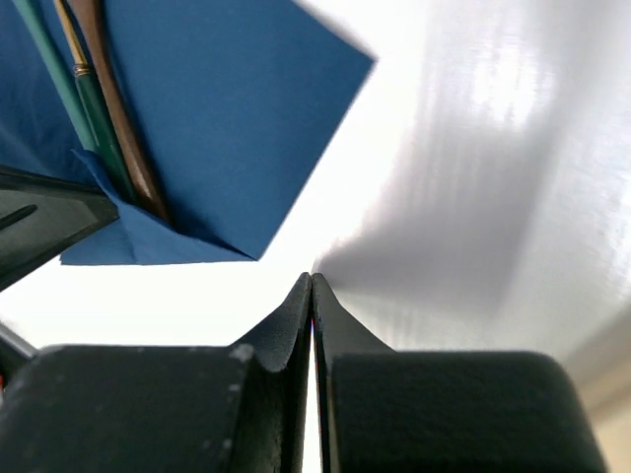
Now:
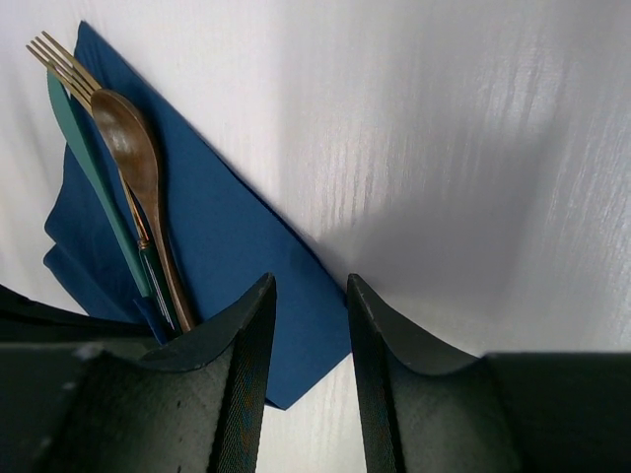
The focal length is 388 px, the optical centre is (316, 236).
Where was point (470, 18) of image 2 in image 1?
out of view
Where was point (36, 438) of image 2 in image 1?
on the gripper
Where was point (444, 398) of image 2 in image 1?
on the gripper
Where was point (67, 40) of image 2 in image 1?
out of view
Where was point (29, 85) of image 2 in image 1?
out of view
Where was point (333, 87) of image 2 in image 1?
out of view
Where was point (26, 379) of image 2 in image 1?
on the gripper
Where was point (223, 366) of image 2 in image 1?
on the gripper
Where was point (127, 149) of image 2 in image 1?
out of view
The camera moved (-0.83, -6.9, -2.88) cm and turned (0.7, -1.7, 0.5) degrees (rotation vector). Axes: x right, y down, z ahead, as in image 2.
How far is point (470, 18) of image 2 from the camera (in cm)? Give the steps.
In image 1: out of view, so can't triangulate
Estimated depth ~ 10.0 cm
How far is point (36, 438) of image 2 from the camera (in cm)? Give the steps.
In image 1: it moves with the camera, so can't triangulate
Estimated depth ~ 2.9 cm
